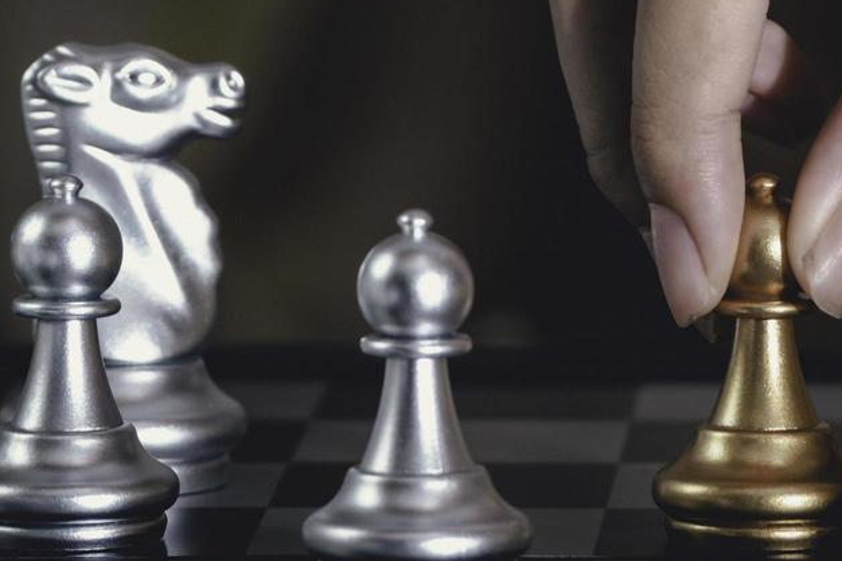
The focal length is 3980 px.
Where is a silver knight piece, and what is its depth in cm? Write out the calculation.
Location: (158, 229)
Endpoints: (113, 45), (201, 489)
Size in the image = √((201 - 113)² + (489 - 45)²) = 453 px
Real size ≈ 4.8 cm
Distance from the camera = focal length · real size / size in the image = 3980 · 4.8 / 453 = 42.2 cm
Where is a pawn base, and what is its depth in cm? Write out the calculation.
Location: (417, 534)
Endpoints: (305, 534), (533, 533)
Size in the image = √((533 - 305)² + (534 - 533)²) = 228 px
Real size ≈ 2.1 cm
Distance from the camera = focal length · real size / size in the image = 3980 · 2.1 / 228 = 36.7 cm
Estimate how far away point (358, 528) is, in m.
0.372
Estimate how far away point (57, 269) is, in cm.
39.4
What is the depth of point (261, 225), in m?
0.511
